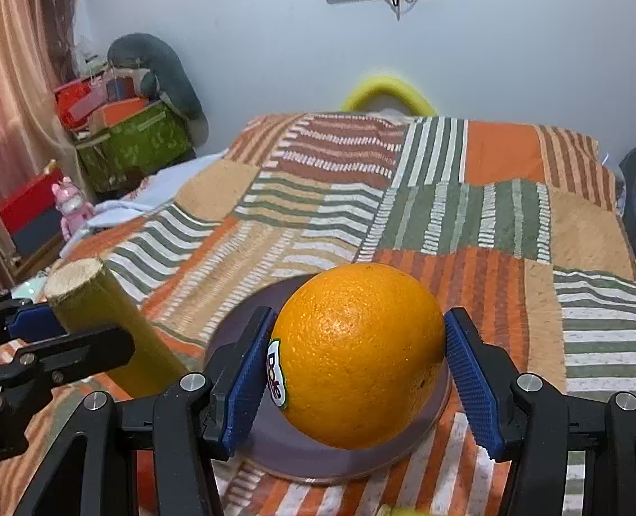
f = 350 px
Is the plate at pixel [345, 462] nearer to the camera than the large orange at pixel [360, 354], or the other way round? large orange
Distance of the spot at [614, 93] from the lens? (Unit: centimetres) 81.3
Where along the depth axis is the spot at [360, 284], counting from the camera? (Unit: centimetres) 10.0
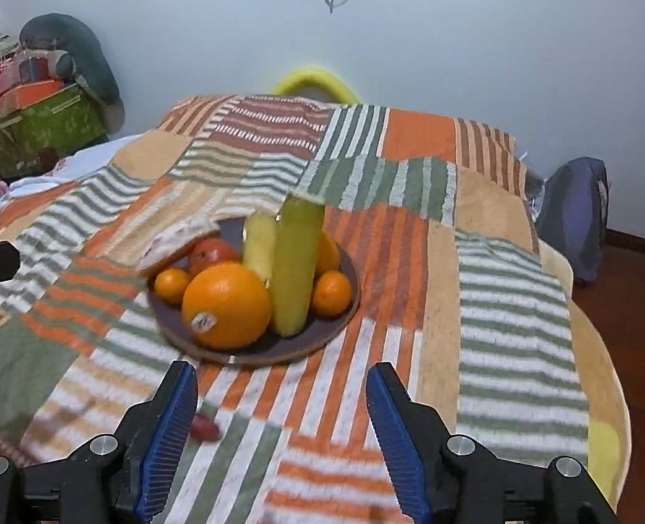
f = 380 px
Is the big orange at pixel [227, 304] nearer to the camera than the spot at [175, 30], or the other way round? big orange at pixel [227, 304]
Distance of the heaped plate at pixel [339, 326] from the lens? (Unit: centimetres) 30.9
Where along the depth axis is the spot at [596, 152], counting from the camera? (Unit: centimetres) 120.8
